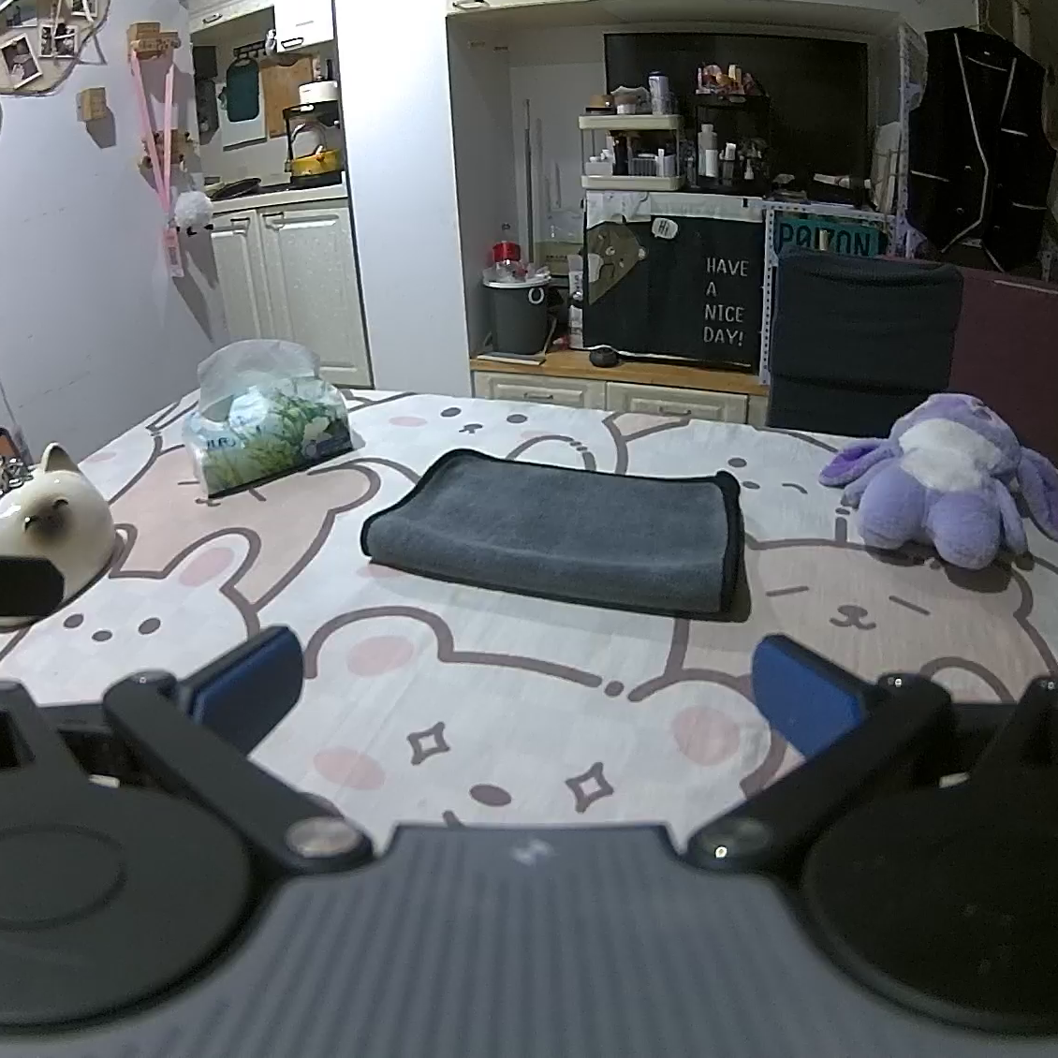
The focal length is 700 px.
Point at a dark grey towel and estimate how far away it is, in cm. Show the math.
Pixel: (521, 527)
Edges: (373, 515), (741, 547)
Size in pixels = sqrt((741 - 373)^2 + (547 - 515)^2) = 369 px
True size: about 31.2 cm
Depth = focal length * true size / size in pixels = 700 * 31.2 / 369 = 59.2 cm
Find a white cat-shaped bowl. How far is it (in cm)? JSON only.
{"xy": [59, 519], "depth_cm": 52.9}
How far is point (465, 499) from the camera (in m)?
0.653
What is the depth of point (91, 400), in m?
1.114
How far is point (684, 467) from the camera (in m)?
0.707
